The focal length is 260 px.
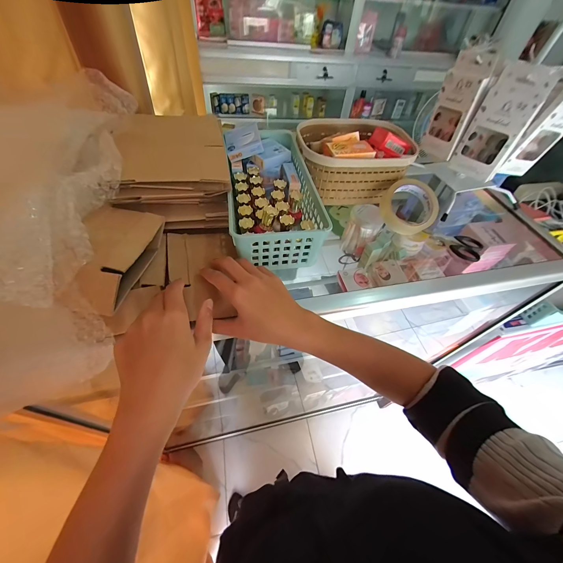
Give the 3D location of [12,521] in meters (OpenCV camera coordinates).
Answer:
(-0.267, 0.238, 0.253)

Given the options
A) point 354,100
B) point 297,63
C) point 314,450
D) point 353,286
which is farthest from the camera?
point 354,100

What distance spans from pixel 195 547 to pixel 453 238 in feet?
3.57

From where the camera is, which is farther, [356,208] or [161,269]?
[356,208]

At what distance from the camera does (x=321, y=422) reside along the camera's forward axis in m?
1.20

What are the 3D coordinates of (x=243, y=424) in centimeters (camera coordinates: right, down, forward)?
(-16.2, 60.4, 107.8)

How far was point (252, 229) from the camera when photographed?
37.7 cm

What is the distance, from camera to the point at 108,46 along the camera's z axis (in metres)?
0.47

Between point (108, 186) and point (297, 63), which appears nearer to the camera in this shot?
point (108, 186)

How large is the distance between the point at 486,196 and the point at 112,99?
0.79 meters

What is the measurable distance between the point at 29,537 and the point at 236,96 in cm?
184.9

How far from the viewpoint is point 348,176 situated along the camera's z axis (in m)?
0.46

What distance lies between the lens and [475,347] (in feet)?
2.38

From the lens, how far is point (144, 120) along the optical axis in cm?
41.5

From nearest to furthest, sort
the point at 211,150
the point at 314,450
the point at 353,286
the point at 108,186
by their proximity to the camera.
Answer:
1. the point at 108,186
2. the point at 211,150
3. the point at 353,286
4. the point at 314,450

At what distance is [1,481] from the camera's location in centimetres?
26.4

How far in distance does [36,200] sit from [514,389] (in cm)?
191.0

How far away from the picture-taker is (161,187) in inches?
13.61

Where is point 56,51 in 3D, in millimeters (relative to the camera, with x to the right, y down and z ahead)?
(-375, -382, 426)

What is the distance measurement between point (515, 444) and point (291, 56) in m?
1.81

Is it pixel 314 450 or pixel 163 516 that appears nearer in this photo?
pixel 163 516

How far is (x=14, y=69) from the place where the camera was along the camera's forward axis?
1.278 ft

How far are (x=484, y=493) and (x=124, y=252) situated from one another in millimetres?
427
